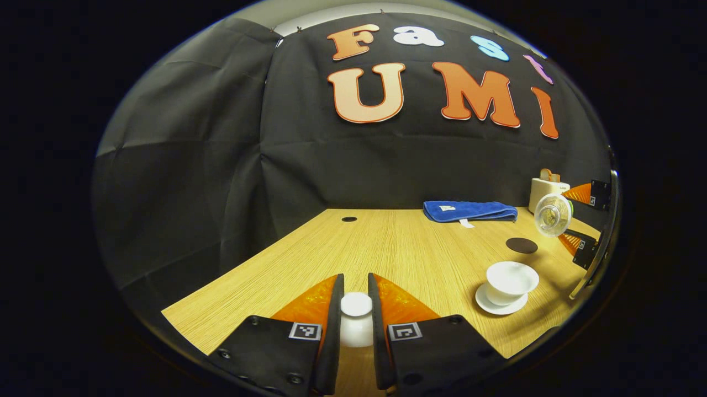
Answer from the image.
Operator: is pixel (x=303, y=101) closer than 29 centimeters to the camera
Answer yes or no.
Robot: No.
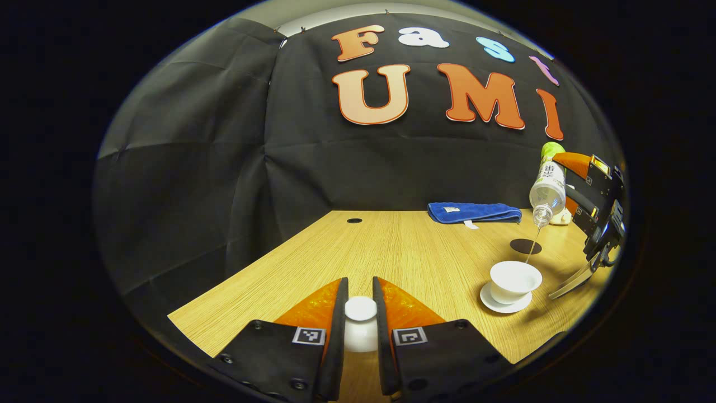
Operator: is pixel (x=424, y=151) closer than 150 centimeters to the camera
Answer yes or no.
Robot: Yes.
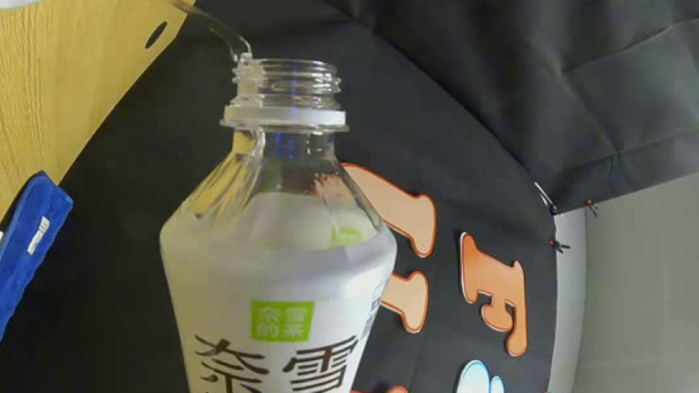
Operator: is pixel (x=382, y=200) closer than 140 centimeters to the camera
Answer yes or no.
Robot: Yes.
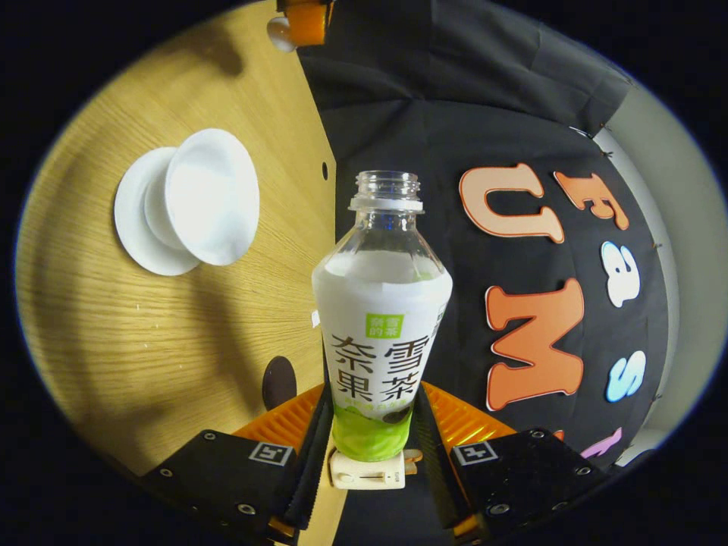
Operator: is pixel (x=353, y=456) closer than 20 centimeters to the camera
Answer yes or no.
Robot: Yes.
